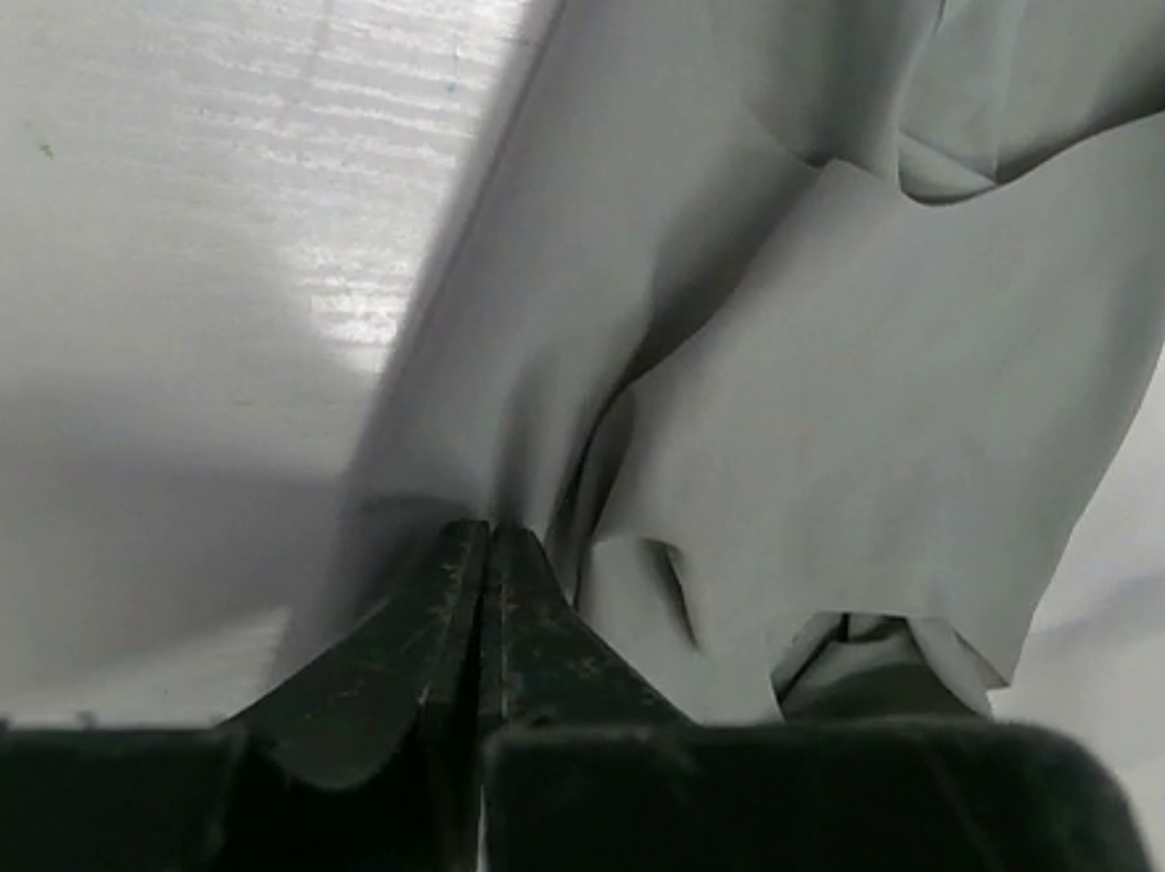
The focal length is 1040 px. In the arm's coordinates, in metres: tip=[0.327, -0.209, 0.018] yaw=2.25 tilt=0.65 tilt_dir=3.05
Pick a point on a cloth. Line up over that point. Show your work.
Cloth: at (912, 85)
Spot straight below the gripper: (490, 542)
Error right in the picture ≈ 0.071 m
Error up in the picture ≈ 0.058 m
Picture right, in the arm's axes = (cos(yaw), sin(yaw)) = (cos(2.25), sin(2.25)) = (-0.628, 0.778)
Picture up, in the arm's axes = (-sin(yaw), cos(yaw)) = (-0.778, -0.628)
Move = error right × picture right + error up × picture up = 0.071 × (-0.628, 0.778) + 0.058 × (-0.778, -0.628) = (-0.090, 0.019) m
Target = tip + move = (0.327, -0.209) + (-0.090, 0.019) = (0.237, -0.190) m
Distance to move = √((-0.090)² + 0.019²) = 0.092 m
Lined up already (within 0.02 m)? 0.092 ≥ 0.02, so no
